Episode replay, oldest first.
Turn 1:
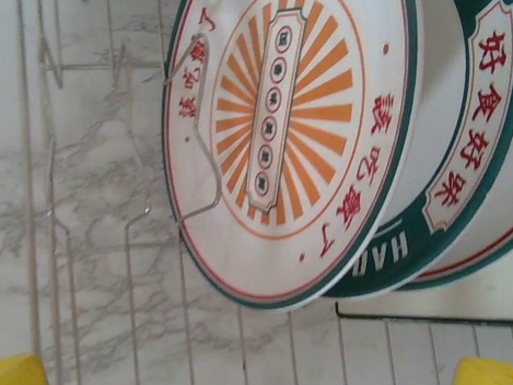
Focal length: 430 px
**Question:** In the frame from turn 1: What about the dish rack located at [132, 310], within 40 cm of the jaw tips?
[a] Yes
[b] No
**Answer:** a

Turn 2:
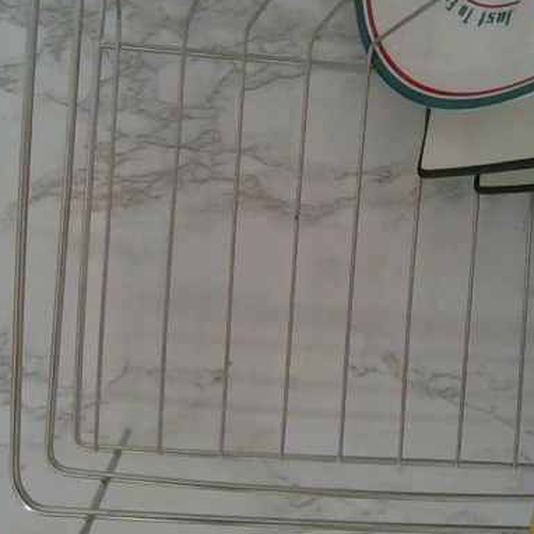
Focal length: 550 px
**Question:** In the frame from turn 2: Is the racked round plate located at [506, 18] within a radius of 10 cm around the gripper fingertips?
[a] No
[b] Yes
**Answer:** a

